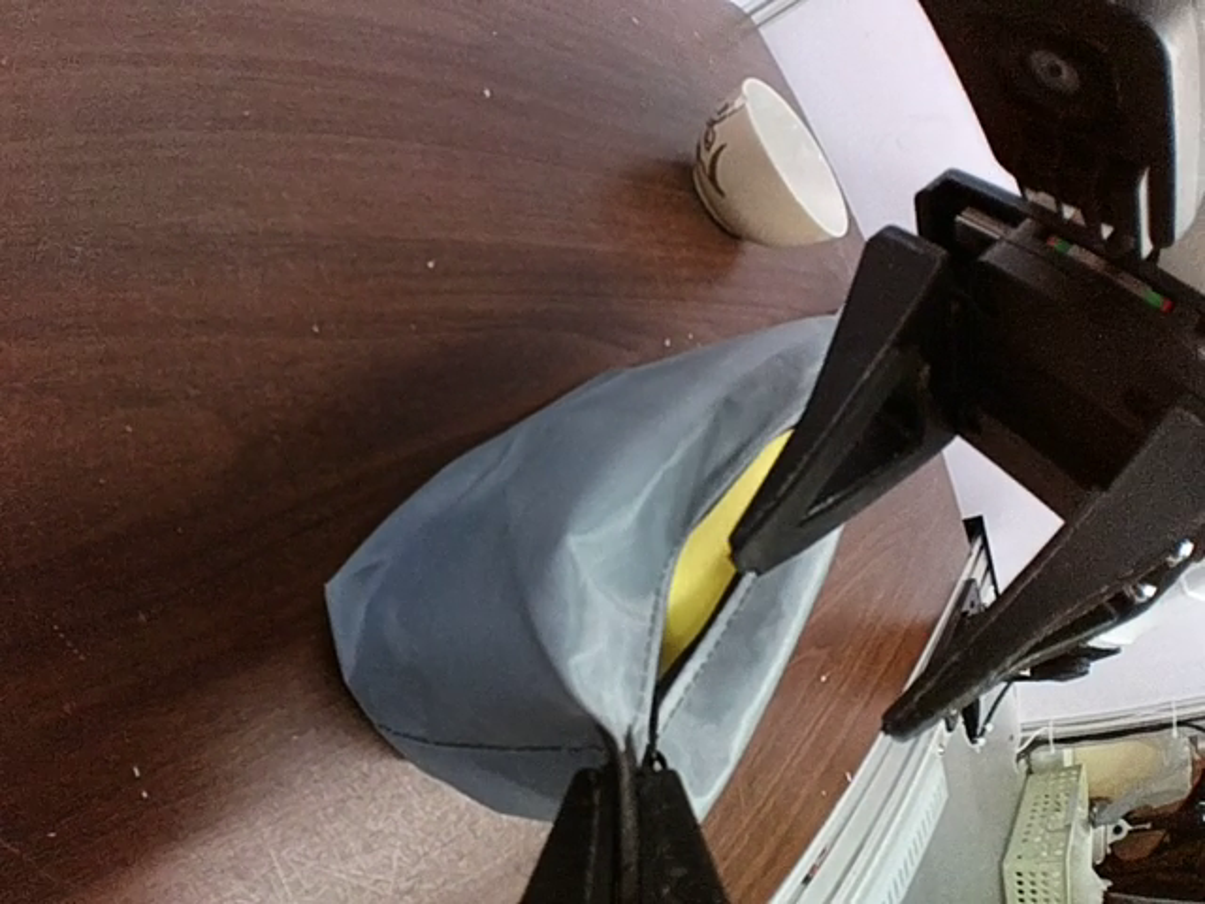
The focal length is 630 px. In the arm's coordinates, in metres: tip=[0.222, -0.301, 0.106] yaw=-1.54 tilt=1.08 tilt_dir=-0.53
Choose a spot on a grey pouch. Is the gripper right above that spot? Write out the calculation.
Grey pouch: pixel (499, 611)
Where the gripper would land: (517, 786)
Offset right in the picture ≈ -0.015 m
Offset up in the picture ≈ 0.031 m
Picture right, in the arm's axes = (cos(yaw), sin(yaw)) = (cos(-1.54), sin(-1.54)) = (0.031, -1.000)
Picture up, in the arm's axes = (-sin(yaw), cos(yaw)) = (1.000, 0.031)
Move = offset right · picture right + offset up · picture up = -0.015 · (0.031, -1.000) + 0.031 · (1.000, 0.031) = (0.031, 0.016) m
New position = tip + move = (0.222, -0.301) + (0.031, 0.016) = (0.253, -0.285) m
Distance to move = √(0.031² + 0.016²) = 0.035 m
Lined up (within 0.02 m)? 0.035 ≥ 0.02, so no
